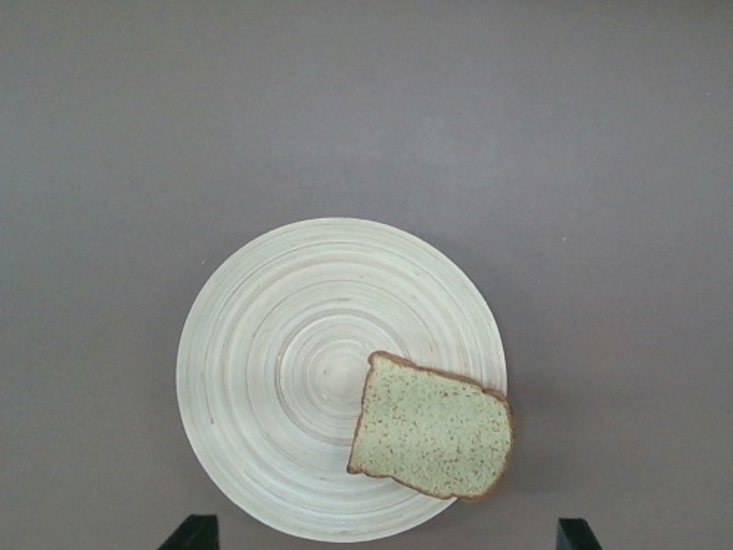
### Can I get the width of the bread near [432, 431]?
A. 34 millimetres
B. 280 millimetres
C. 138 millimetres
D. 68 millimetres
C.

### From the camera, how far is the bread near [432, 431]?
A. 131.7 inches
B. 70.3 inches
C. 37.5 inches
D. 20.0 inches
D.

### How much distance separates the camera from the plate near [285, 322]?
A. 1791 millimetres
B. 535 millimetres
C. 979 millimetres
B.

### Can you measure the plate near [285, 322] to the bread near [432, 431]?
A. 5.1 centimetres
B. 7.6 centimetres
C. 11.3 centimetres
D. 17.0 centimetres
D.

